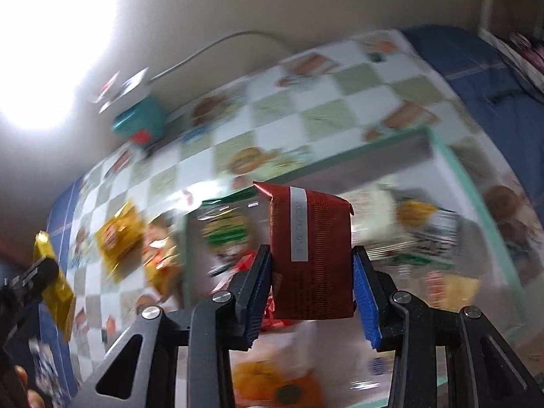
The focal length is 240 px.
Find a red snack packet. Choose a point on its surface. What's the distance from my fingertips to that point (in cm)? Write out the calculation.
Where the fingertips would meet: pixel (310, 254), depth ≈ 12.9 cm
Red snack packet: pixel (309, 223), depth ≈ 11.4 cm
Forward = object depth - fingertip depth = 11.4 - 12.9 = -1.5 cm
Right of the fingertips ≈ -0.1 cm
Down from the fingertips ≈ -1.9 cm
Distance = √(forward² + right² + down²) = √((-1.5)² + (-0.1)² + (-1.9)²) = 2.4 cm
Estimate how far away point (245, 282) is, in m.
0.086
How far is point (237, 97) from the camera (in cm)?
37.8
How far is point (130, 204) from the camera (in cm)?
28.6
